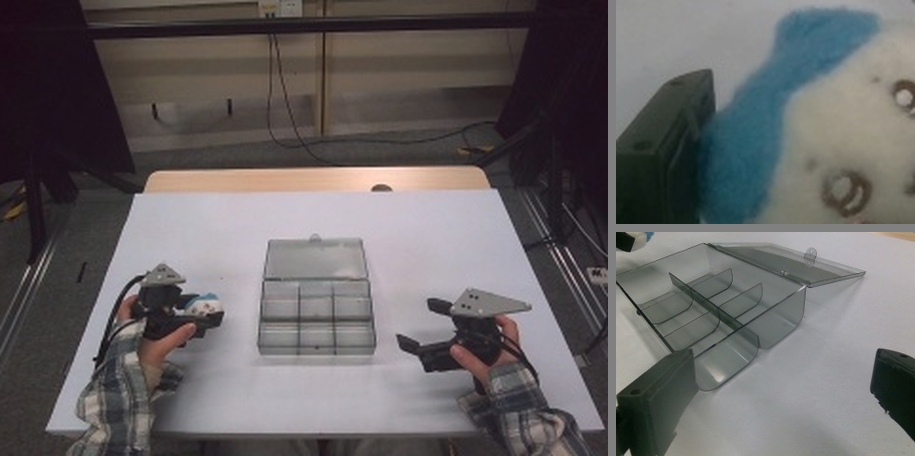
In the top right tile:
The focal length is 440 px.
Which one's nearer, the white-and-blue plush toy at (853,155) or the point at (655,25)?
white-and-blue plush toy at (853,155)

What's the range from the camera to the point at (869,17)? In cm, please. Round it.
8

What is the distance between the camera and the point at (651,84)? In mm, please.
154

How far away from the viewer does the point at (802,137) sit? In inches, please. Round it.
3

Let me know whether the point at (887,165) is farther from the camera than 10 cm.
No.

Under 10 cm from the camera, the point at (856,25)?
Yes.

